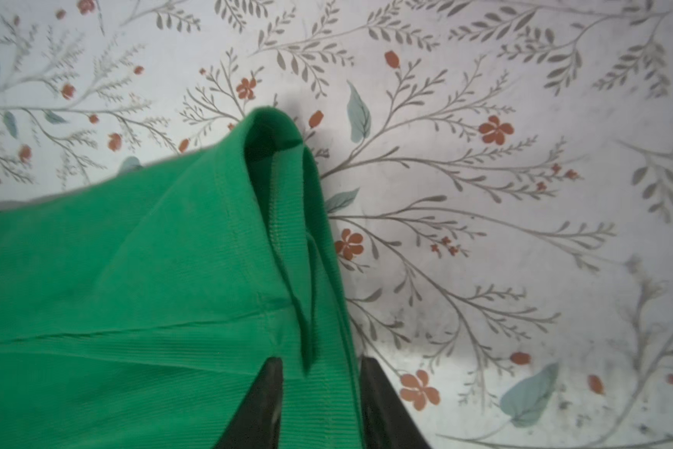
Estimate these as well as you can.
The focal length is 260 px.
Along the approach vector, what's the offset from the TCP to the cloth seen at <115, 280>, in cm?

5.7 cm

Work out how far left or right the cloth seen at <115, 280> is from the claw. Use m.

left: 0.116 m

